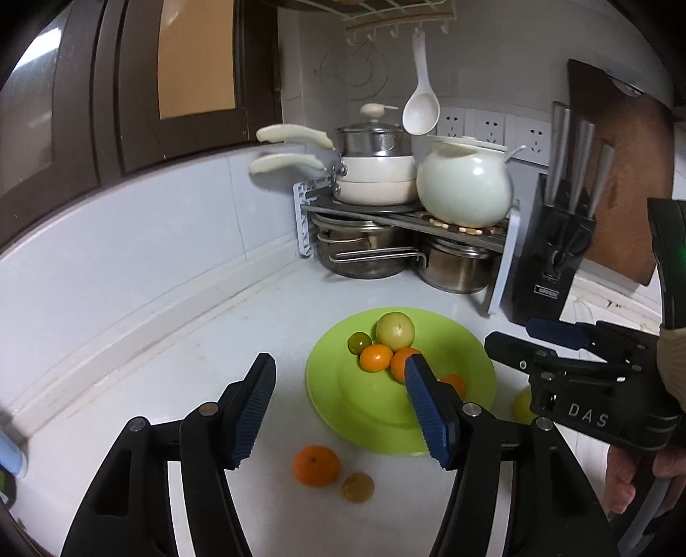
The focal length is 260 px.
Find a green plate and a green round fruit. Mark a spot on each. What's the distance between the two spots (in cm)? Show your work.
Green plate: at (368, 408), depth ≈ 25.5 cm
Green round fruit: at (394, 327), depth ≈ 30.2 cm
Difference across the image ≈ 8.7 cm
Depth difference = 30.2 - 25.5 = 4.7 cm
Total distance = sqrt(difference across the image^2 + depth difference^2) = sqrt(8.7^2 + 4.7^2) = 9.9 cm
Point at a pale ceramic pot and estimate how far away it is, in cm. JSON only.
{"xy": [463, 181], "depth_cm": 29.9}
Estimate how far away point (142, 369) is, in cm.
30.2
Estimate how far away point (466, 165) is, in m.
0.288
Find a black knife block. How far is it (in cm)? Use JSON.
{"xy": [558, 236], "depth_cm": 25.0}
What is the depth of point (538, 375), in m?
0.094
